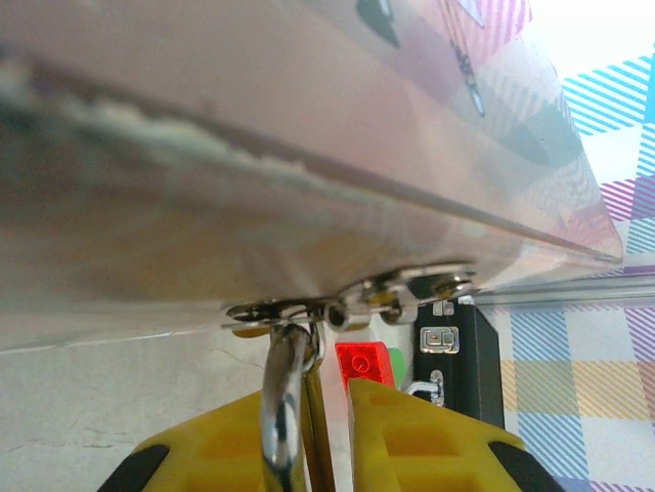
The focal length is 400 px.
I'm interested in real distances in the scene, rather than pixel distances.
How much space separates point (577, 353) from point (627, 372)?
7.0 cm

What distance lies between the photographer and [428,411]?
2.86 inches

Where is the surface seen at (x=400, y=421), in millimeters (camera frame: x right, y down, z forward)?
(14, 31, 71)

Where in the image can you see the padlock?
[282, 395]

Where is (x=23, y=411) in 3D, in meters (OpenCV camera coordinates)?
(-0.087, 0.048, 0.116)

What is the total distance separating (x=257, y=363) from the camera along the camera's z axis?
0.210 meters

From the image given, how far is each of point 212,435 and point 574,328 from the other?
77.5 centimetres

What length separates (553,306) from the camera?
0.722 m

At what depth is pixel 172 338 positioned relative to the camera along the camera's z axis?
165 millimetres

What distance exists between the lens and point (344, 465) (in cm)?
28.0

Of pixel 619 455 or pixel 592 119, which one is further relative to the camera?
pixel 619 455

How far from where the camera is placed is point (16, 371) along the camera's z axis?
0.379ft

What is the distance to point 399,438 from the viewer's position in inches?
2.80

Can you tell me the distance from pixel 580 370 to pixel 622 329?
9.7 cm

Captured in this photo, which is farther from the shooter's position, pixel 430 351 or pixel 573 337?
pixel 573 337

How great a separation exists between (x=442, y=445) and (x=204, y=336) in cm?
13.3

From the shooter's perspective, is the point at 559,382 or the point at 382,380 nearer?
the point at 382,380

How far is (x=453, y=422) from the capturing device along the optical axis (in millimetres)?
69
